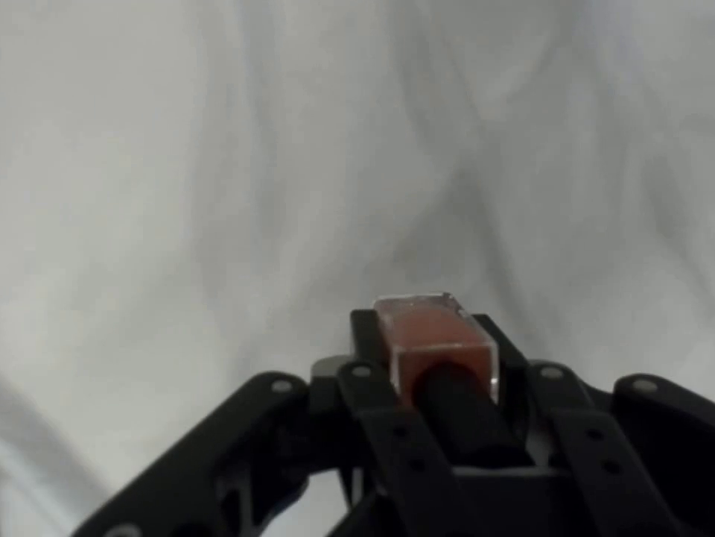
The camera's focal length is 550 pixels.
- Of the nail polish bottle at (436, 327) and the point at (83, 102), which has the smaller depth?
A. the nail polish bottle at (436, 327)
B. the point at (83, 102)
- A
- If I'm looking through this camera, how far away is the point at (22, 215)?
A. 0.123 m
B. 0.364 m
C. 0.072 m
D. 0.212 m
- D
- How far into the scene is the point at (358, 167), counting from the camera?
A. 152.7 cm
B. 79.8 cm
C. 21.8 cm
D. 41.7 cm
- C
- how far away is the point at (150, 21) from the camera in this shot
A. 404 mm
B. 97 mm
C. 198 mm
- C
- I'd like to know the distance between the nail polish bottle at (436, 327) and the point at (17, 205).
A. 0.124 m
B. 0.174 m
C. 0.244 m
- B
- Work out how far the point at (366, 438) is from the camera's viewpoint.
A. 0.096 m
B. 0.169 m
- A
